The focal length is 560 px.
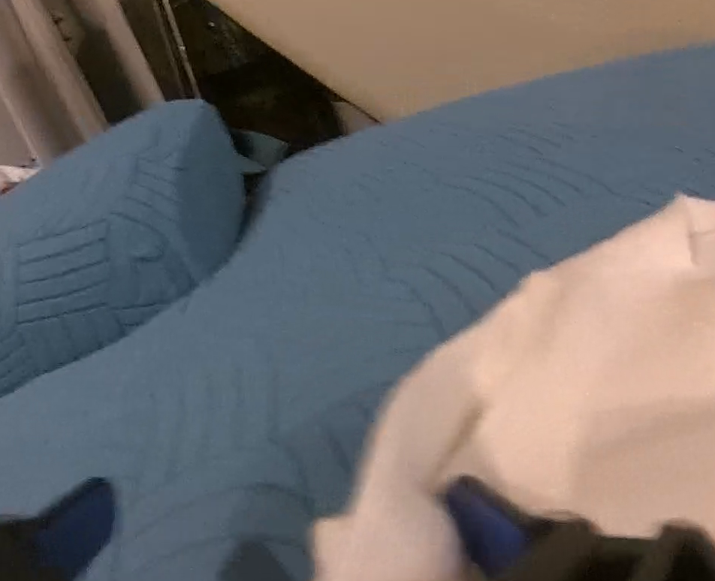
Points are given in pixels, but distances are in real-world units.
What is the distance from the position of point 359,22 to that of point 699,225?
571mm

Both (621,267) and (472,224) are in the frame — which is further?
(472,224)

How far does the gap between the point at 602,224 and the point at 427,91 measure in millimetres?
498

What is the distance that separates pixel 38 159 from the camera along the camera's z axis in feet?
3.449

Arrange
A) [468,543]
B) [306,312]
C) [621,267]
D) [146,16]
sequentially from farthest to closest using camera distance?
[146,16]
[306,312]
[621,267]
[468,543]

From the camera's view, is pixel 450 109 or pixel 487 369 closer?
pixel 487 369

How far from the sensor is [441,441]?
0.514 ft

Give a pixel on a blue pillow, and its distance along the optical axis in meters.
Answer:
[28, 279], 0.379 meters

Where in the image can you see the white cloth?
(629,384)

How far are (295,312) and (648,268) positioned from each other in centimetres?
17.9

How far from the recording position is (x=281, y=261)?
0.365m

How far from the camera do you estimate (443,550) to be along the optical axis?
12.8 centimetres

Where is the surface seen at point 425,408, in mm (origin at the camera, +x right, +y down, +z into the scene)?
(21, 36, 166)

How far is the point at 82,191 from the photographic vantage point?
15.74 inches

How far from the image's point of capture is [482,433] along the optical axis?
0.158 m

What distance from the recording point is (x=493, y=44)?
66.8 centimetres

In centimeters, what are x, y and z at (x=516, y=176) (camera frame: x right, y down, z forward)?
(10.4, -7.6, 34.7)

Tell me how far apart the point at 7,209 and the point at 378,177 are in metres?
0.338

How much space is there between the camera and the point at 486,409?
0.541 feet
